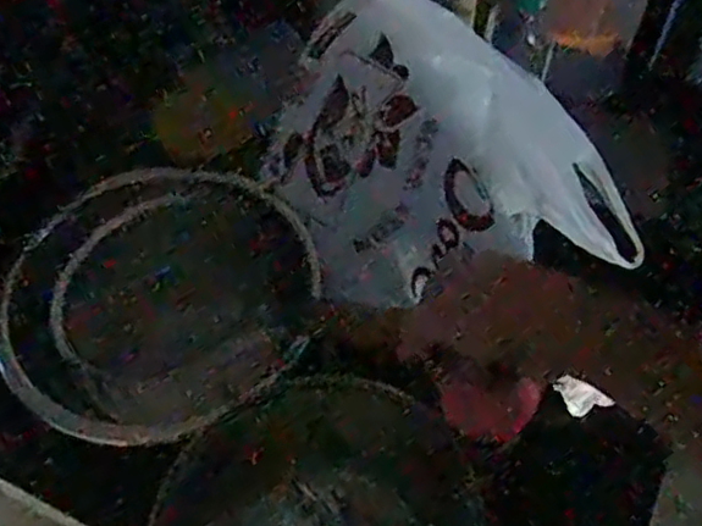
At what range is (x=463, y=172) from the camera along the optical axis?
0.746 metres

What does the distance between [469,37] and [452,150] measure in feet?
0.380

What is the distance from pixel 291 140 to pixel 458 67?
0.176 m

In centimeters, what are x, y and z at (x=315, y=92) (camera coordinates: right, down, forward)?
(-3.4, -16.4, 75.9)

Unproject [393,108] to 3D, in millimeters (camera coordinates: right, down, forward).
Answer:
(40, -145, 735)

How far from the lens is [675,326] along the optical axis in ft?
2.497

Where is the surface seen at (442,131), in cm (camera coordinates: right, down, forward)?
(8.7, -12.5, 74.4)

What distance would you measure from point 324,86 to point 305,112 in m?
0.031

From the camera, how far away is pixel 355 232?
2.452ft

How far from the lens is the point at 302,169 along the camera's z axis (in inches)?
29.57

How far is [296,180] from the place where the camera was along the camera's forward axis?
0.753 meters

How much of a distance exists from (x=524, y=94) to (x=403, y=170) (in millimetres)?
152

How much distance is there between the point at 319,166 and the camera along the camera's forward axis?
2.459ft

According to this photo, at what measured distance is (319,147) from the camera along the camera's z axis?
29.45 inches

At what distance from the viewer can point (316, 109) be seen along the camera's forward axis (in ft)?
2.471

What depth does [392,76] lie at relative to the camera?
740 millimetres

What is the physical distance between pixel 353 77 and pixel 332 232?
148mm

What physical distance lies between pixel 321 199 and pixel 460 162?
5.39 inches
